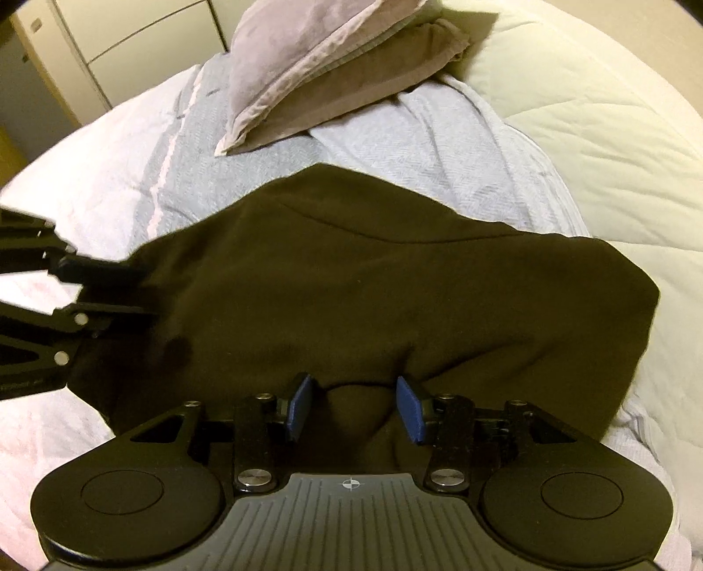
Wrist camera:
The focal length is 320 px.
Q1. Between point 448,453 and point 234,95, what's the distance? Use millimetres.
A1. approximately 583 mm

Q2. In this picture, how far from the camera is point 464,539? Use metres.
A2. approximately 0.04 m

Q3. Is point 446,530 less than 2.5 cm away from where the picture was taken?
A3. no

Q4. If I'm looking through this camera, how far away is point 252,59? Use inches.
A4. approximately 16 in

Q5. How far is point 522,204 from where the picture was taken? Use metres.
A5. approximately 0.29 m

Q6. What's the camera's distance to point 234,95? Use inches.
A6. approximately 18 in

